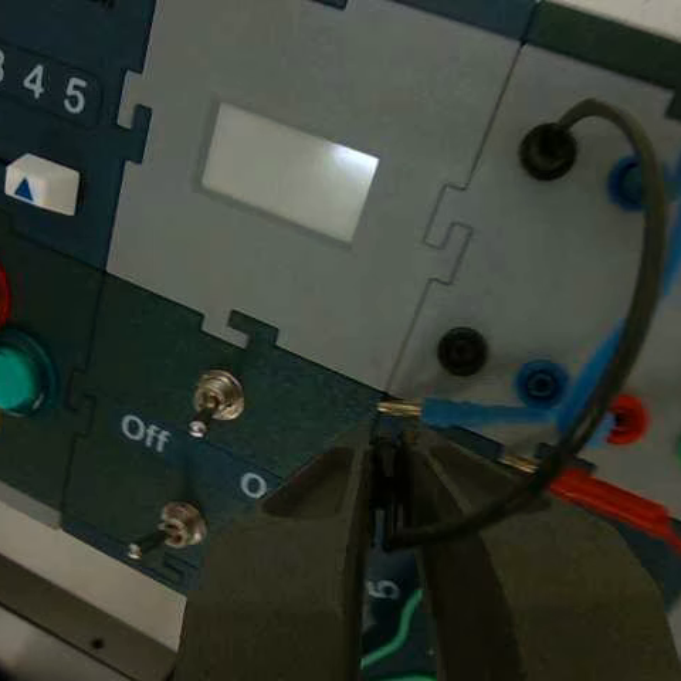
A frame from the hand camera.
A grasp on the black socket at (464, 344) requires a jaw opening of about 14 millimetres.
